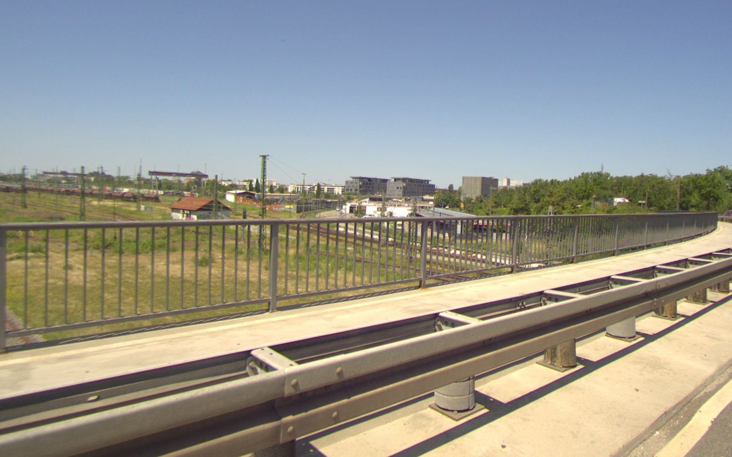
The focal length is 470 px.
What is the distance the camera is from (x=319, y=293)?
146 feet

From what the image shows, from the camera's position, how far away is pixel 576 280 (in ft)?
25.0

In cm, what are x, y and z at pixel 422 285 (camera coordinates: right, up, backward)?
(590, -571, -4886)

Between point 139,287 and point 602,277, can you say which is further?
point 139,287

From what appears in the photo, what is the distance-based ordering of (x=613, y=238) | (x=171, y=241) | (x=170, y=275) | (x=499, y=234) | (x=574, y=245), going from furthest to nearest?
1. (x=171, y=241)
2. (x=170, y=275)
3. (x=613, y=238)
4. (x=574, y=245)
5. (x=499, y=234)

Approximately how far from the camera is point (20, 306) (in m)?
38.0

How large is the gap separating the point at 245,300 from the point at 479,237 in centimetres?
3613

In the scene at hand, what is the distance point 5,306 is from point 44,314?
20.1 ft

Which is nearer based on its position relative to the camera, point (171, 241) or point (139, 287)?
point (139, 287)

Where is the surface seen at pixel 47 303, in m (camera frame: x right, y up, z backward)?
(-25.02, -5.67, -38.52)

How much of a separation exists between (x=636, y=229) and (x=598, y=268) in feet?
14.2

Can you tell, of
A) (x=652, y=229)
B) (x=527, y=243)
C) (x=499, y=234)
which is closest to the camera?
(x=499, y=234)

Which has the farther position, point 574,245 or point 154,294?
point 154,294

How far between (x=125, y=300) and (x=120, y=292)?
3916 millimetres

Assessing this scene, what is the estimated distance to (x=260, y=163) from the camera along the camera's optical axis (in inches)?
2627

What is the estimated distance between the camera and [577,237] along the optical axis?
32.1ft

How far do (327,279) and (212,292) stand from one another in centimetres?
1213

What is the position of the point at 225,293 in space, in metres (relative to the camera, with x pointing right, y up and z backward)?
(-12.66, -5.70, -43.49)

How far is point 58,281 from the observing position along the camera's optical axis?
46357mm

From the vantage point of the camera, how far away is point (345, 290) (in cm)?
4650

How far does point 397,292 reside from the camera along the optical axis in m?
45.5

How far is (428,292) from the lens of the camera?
46219 millimetres

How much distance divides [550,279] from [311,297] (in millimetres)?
36026
